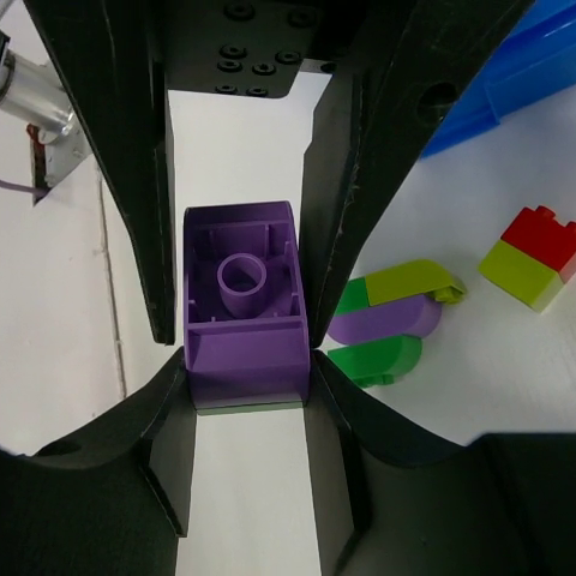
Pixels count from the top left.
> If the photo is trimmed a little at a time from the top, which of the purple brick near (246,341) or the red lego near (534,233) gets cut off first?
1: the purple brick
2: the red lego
2
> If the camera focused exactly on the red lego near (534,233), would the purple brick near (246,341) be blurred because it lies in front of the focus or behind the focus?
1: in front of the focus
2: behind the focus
1
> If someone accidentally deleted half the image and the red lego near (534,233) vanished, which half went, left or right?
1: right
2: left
1
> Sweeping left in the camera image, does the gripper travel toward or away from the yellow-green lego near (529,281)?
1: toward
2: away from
2
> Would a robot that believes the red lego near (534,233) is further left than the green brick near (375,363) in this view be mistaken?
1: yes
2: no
1
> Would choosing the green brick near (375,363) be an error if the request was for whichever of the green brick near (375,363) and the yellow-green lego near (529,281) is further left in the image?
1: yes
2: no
2
